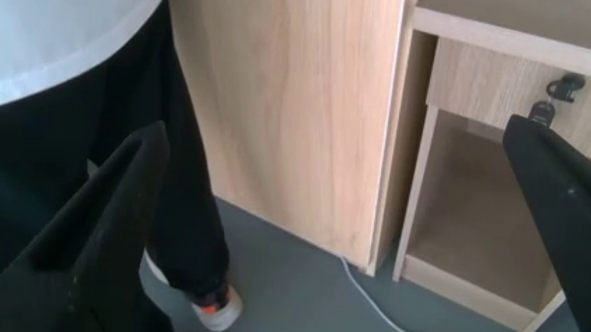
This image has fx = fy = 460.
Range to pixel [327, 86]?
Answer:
62.8 cm
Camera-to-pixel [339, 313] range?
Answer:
96.2 cm
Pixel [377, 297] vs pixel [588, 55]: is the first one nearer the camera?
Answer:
no
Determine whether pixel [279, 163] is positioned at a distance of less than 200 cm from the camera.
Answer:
yes
